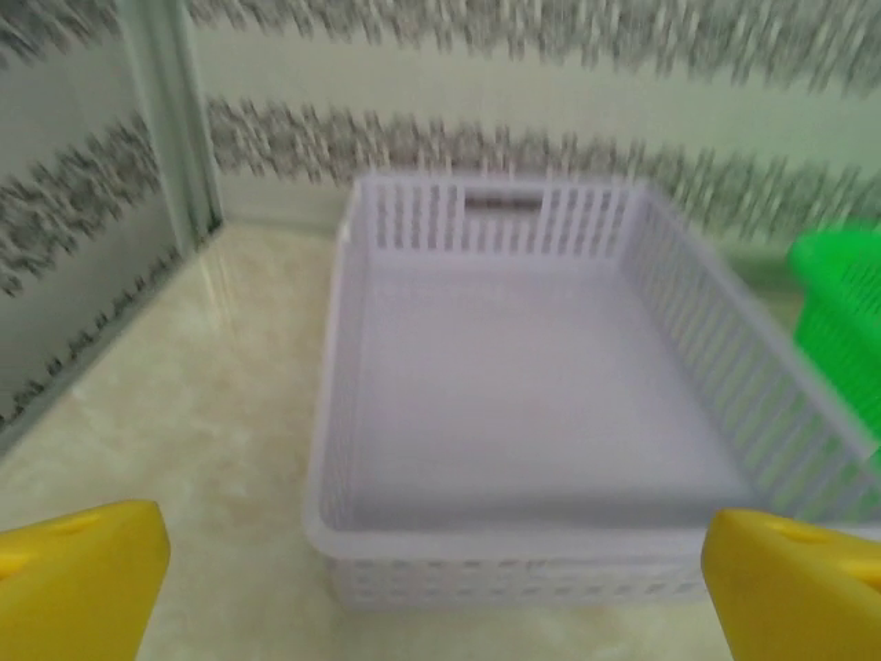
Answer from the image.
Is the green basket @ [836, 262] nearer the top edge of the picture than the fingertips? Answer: Yes.
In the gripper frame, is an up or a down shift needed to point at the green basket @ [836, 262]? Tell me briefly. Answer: Shift down.
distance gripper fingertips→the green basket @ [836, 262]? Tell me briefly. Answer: About 419 millimeters straight-line.
